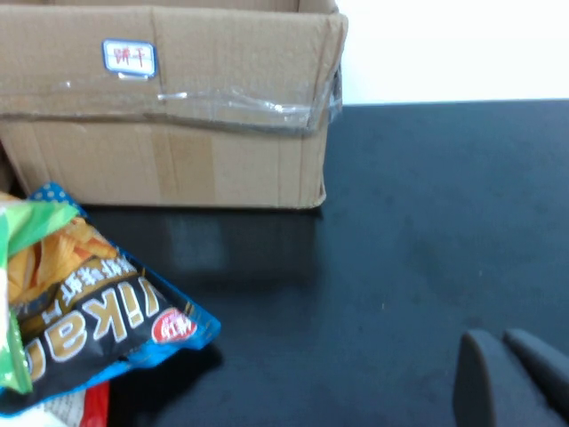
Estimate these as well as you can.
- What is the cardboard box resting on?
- A dark tabletop
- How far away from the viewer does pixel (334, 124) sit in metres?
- 0.645 meters
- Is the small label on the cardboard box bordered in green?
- No, the label on the box has a blue border.
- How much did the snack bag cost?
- Can't tell from the photo
